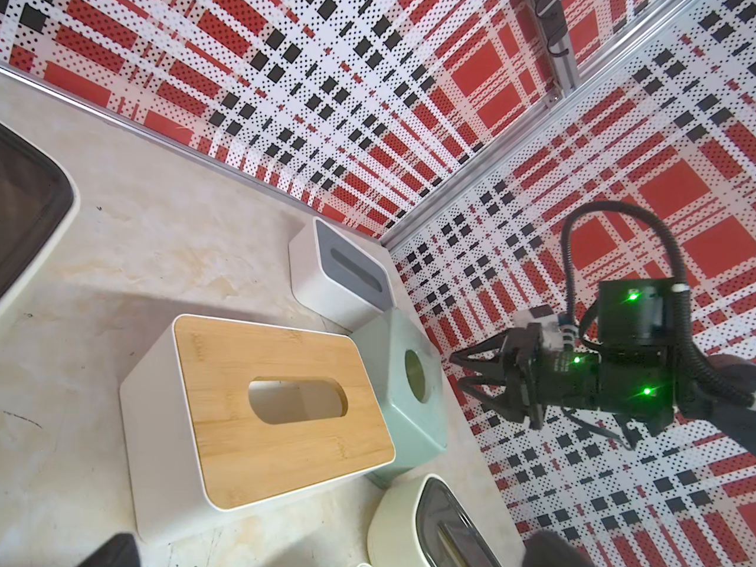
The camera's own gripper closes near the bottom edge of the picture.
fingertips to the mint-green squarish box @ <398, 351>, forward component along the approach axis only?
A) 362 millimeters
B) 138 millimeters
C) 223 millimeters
A
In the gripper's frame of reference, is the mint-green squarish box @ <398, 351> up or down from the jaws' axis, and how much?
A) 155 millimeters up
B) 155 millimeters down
B
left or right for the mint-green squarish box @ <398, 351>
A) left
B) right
B
